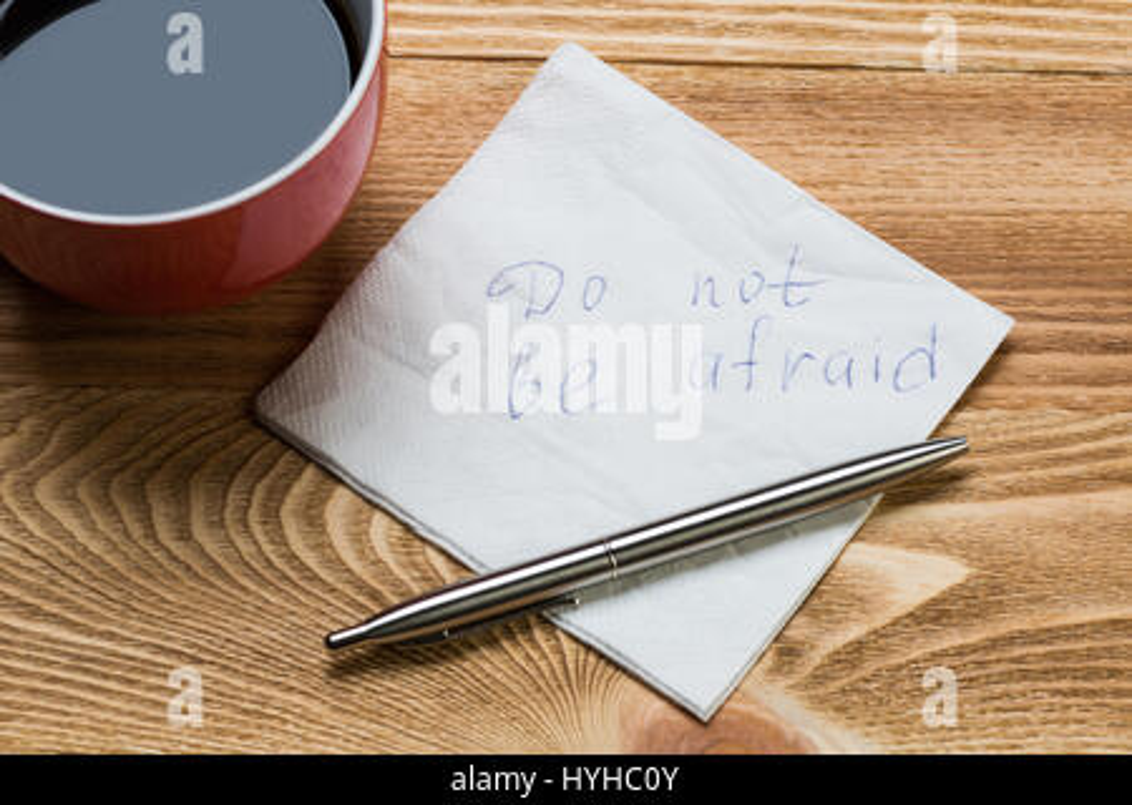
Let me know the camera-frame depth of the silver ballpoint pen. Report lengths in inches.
15.7
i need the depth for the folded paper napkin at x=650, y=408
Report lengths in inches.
16.2
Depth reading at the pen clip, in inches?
15.6
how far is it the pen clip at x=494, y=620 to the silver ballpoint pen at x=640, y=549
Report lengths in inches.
1.3
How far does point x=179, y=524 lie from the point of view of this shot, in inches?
15.9
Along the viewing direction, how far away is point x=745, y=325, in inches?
16.5
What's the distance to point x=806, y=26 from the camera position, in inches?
17.6
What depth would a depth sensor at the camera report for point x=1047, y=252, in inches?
16.9
